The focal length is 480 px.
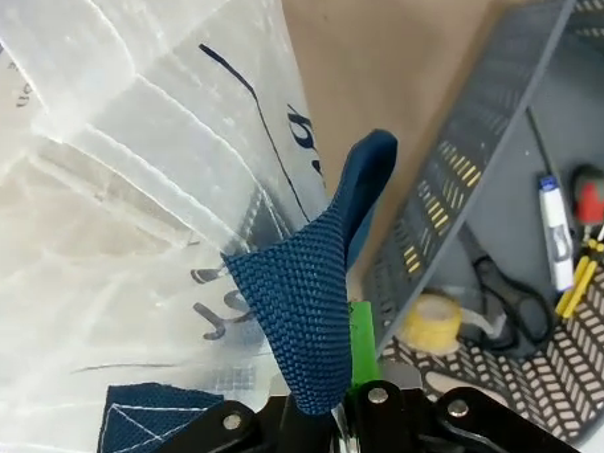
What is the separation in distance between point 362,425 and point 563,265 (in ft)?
1.053

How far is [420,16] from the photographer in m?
0.315

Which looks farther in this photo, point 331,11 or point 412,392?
point 331,11

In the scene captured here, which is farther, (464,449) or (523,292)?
(523,292)

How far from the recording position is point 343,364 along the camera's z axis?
10.4cm

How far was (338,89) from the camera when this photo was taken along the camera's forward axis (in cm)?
33.6

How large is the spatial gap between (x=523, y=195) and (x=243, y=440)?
32.7cm

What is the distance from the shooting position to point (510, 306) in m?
0.379

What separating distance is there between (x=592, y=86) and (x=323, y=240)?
1.063ft

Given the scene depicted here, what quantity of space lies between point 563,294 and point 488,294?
0.070 metres

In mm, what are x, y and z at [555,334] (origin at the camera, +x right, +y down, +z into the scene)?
(225, 95, 380)

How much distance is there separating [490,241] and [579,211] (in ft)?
0.252

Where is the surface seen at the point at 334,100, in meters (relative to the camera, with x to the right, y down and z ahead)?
(0.024, -0.091, 0.338)

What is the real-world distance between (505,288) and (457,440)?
0.316 metres

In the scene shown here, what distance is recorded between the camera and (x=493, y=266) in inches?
14.62

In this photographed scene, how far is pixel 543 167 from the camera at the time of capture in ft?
1.125

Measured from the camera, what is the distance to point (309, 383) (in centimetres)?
9.9

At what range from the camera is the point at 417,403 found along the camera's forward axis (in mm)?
102

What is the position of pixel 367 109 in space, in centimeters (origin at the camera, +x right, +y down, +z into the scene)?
(4.8, -8.5, 34.0)

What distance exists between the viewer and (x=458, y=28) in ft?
1.033

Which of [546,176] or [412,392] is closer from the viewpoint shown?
[412,392]
